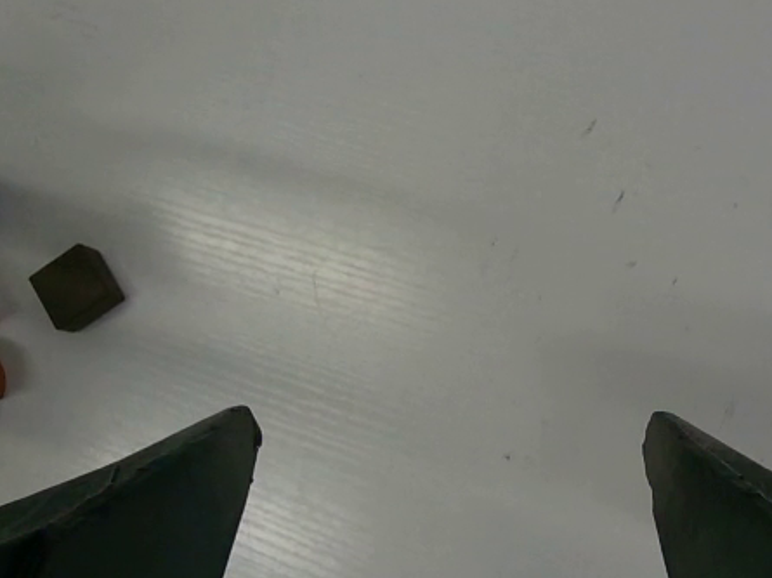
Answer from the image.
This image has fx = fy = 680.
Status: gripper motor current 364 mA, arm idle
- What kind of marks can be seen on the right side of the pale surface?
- Small dark scuffs and specks
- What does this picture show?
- A dark block sits on a pale, scuffed surface, with two dark gripper fingers reaching in from the bottom corners and a bit of something red at the left edge.
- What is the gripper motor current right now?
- 364 mA
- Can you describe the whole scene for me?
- The camera looks down on a pale grey or white surface with a soft patch of reflected light and some faint streaks. A dark block rests toward the left, and a sliver of something reddish peeks in at the left edge. Two dark gripper fingers come in from the lower corners, with nothing held between them.
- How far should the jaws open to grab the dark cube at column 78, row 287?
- 3.4 cm
